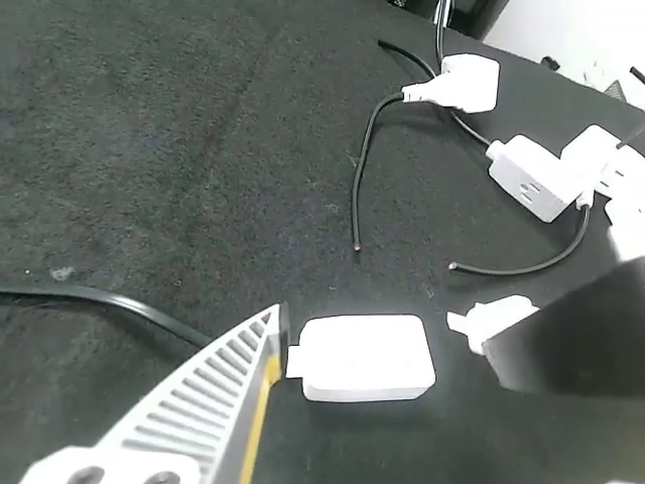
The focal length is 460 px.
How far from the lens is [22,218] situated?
18.7cm

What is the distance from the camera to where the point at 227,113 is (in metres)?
0.251

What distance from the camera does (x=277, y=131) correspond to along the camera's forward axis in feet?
0.836

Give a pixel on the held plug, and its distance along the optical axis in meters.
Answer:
[489,321], 0.141 meters

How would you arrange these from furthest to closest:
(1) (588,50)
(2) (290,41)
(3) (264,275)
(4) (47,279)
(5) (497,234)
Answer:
(1) (588,50) → (2) (290,41) → (5) (497,234) → (3) (264,275) → (4) (47,279)

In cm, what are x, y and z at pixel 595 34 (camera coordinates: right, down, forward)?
(80.0, -56.7, 129.2)

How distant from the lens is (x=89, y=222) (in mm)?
194

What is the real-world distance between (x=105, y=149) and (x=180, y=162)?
34 mm

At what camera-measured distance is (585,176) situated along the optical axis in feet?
0.950

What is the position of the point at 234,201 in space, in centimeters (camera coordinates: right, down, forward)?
(-3.7, -1.7, 22.1)

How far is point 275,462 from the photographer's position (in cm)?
16.5

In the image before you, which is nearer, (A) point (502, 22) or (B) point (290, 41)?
(B) point (290, 41)

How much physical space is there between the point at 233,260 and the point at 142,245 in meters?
0.039

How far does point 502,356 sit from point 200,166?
0.524ft

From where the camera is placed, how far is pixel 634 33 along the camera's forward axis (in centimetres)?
121.5

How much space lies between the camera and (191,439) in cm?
8.2

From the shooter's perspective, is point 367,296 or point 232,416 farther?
point 367,296

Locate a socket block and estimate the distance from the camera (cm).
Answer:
(529, 176), 26.4 cm

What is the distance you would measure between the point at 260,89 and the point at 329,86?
46 millimetres
